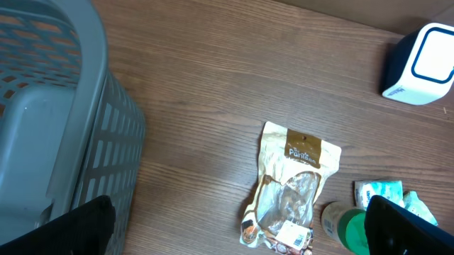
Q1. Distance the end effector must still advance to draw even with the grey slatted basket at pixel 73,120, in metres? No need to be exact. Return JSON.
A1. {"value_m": 0.07}

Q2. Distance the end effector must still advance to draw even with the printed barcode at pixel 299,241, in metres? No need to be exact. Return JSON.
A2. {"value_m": 0.19}

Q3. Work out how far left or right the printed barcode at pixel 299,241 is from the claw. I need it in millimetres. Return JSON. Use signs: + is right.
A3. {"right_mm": 120}

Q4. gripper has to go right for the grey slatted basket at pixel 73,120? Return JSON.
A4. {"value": false}

